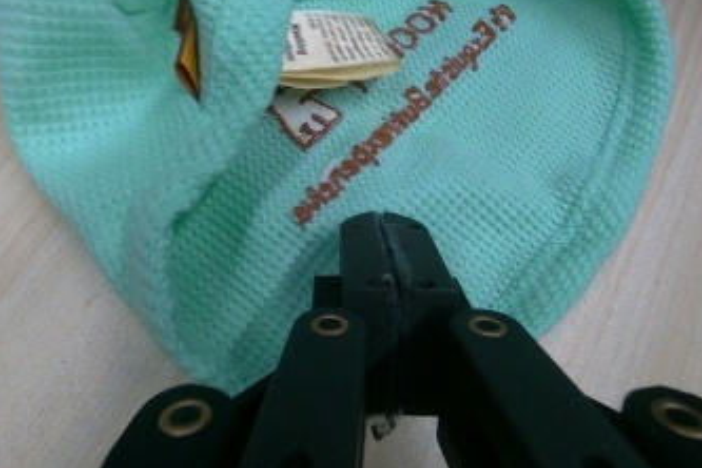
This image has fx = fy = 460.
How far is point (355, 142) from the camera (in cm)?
11.8
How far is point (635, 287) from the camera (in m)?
0.121
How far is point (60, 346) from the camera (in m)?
0.102
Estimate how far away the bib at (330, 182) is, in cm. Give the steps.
Physical size ≈ 15.4 cm
Edges: (39, 182), (646, 182)
Size in the image = 646 − 39 = 607 px
Distance = focal length × physical size / size in the image = 460 × 15.4 / 607 = 11.7 cm
